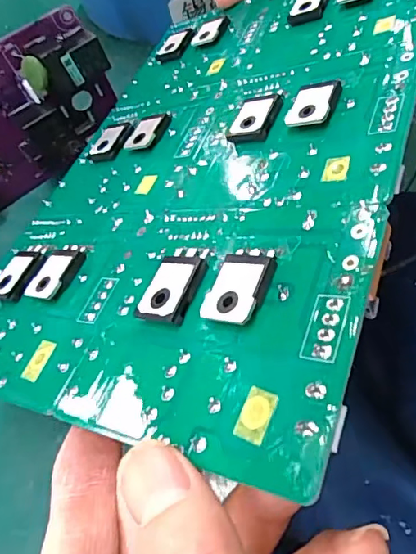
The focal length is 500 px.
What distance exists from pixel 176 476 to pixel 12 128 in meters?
0.228

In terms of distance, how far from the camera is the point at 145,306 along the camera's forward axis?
14.8 centimetres

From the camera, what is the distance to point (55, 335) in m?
0.173

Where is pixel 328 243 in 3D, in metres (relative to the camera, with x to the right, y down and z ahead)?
(0.032, -0.009, 0.129)

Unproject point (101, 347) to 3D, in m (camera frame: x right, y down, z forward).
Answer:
(-0.031, 0.020, 0.157)

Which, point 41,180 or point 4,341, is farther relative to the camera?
point 41,180

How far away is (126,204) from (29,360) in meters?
0.064

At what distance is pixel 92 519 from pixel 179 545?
0.125ft

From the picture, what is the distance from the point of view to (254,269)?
132mm

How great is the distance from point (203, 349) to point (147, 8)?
271 mm

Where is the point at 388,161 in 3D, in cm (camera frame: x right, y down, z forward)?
(5.1, -3.3, 13.3)

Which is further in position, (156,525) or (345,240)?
(345,240)

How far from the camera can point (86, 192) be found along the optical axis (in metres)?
0.221

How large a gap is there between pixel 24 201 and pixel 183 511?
24.0 centimetres

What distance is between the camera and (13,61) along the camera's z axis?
255mm

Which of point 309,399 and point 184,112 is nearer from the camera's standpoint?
point 309,399

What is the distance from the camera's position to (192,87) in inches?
8.86

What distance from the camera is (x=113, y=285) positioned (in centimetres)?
17.1

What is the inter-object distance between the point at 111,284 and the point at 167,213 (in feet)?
0.099

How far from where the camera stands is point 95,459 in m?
0.140

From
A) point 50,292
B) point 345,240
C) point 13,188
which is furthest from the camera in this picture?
point 13,188

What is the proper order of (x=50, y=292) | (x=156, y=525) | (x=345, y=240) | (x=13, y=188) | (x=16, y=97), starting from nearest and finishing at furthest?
(x=156, y=525) → (x=345, y=240) → (x=50, y=292) → (x=16, y=97) → (x=13, y=188)

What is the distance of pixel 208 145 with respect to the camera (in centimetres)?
18.9
